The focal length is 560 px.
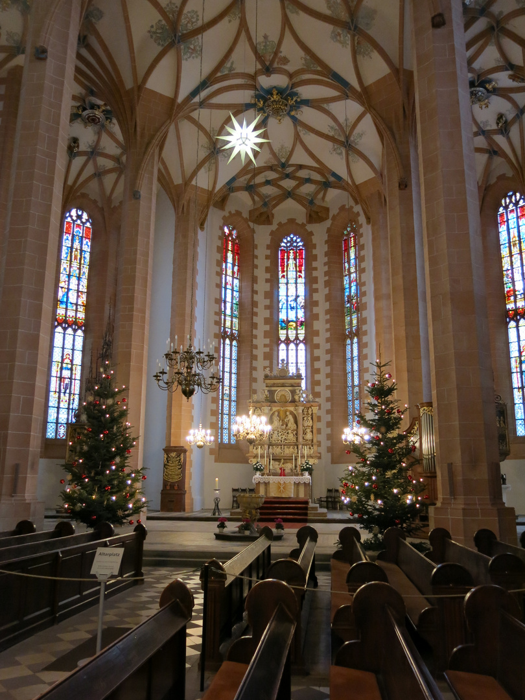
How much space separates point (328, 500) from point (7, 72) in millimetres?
17448

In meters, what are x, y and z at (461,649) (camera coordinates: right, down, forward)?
(1.21, 1.82, 3.40)

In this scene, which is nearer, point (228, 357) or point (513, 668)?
point (513, 668)

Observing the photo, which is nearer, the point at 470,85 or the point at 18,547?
the point at 18,547

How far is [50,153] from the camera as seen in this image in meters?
10.3

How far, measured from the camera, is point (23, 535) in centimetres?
691

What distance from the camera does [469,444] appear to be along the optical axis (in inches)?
334

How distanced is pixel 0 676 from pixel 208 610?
5.34 ft

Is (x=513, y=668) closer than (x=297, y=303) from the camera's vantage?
Yes

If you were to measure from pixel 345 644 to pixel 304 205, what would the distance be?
74.9 ft

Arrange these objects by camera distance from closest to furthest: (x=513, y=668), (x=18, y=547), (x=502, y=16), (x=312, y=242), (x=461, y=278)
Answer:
1. (x=513, y=668)
2. (x=18, y=547)
3. (x=461, y=278)
4. (x=502, y=16)
5. (x=312, y=242)

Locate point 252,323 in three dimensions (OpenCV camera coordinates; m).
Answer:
(-0.43, -1.13, 23.95)

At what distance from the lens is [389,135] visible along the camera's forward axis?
16.2 meters

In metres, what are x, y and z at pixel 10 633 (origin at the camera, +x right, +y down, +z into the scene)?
(-2.29, 2.58, 5.09)

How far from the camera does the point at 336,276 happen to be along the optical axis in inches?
948

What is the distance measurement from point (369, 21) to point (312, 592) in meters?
14.9

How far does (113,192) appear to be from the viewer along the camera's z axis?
22328mm

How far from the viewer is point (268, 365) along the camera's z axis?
2373 centimetres

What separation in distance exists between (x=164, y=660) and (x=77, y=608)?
382cm

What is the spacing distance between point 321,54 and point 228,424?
44.4 feet

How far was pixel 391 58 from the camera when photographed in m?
15.7

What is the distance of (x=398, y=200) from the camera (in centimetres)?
1542

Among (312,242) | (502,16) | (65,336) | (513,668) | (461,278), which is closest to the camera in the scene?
(513,668)
